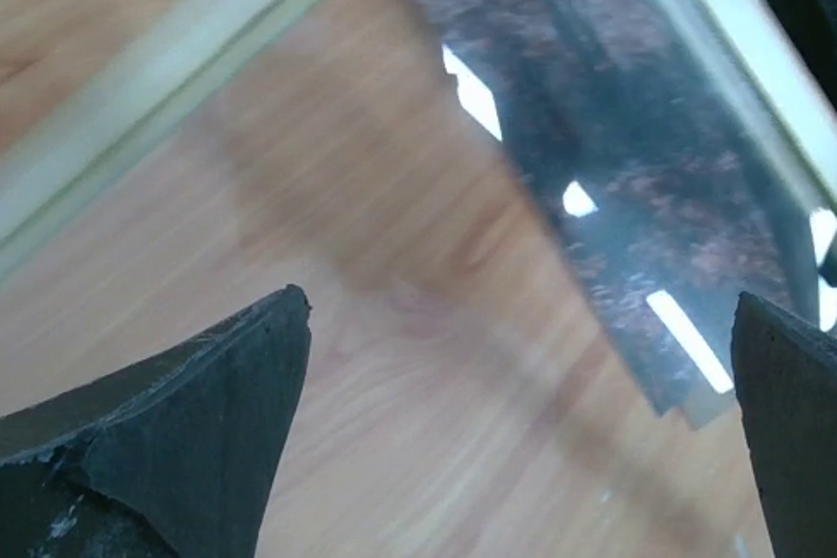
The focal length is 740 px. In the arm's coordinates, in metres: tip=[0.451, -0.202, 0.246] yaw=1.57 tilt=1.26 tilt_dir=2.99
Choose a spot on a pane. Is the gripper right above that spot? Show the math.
Pane: pixel (476, 161)
Spot straight below the gripper: (301, 402)
Error right in the picture ≈ 0.083 m
Error up in the picture ≈ 0.139 m
Picture right, in the arm's axes = (cos(yaw), sin(yaw)) = (cos(1.57), sin(1.57)) = (0.001, 1.000)
Picture up, in the arm's axes = (-sin(yaw), cos(yaw)) = (-1.000, 0.001)
Move = error right · picture right + error up · picture up = 0.083 · (0.001, 1.000) + 0.139 · (-1.000, 0.001) = (-0.139, 0.083) m
Target = tip + move = (0.451, -0.202) + (-0.139, 0.083) = (0.312, -0.119) m
Length of the move = √((-0.139)² + 0.083²) = 0.162 m
Lined up (within 0.02 m)? 0.162 ≥ 0.02, so no
